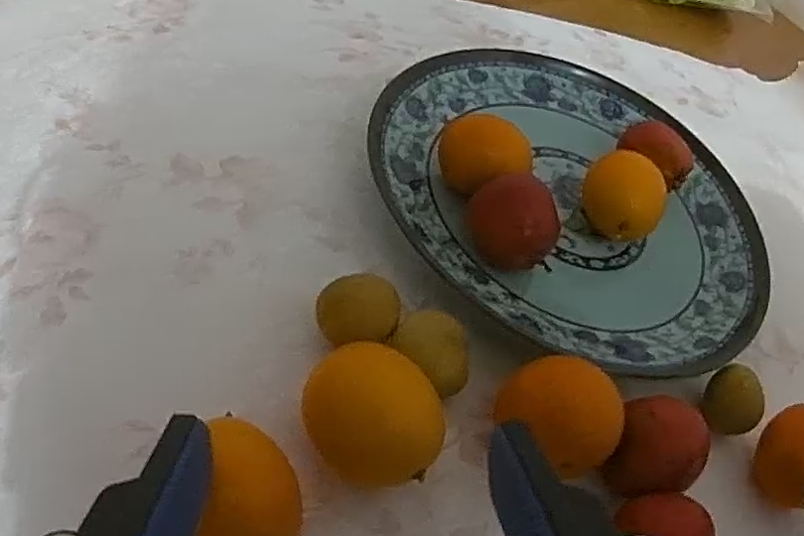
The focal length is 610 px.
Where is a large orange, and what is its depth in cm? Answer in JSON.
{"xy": [567, 400], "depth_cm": 14.7}
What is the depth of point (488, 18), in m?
0.34
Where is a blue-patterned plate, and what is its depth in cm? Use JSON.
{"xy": [677, 301], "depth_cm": 20.9}
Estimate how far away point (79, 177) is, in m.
0.21
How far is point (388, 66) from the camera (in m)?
0.28
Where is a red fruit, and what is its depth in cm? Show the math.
Pixel: (511, 216)
Edges: (499, 176), (527, 268)
Size in the image = √((527 − 499)² + (268 − 176)²) = 96 px
Real size ≈ 3.1 cm
Distance = focal length × real size / size in the image = 610 × 3.1 / 96 = 19.7 cm
